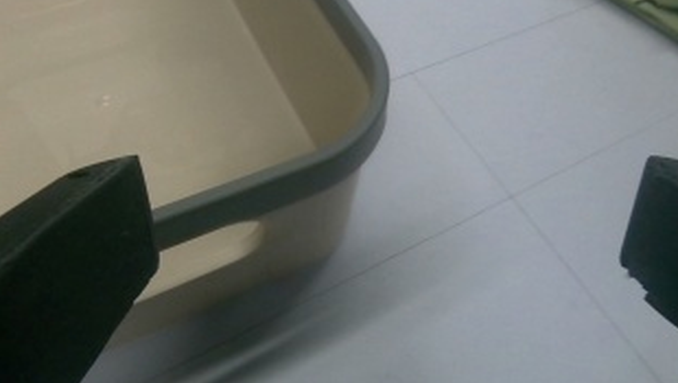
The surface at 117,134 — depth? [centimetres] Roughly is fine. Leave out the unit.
24
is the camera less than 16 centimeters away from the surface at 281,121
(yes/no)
no
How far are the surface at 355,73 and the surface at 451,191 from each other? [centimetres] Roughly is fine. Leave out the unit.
9
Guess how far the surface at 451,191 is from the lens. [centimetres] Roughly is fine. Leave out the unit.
23
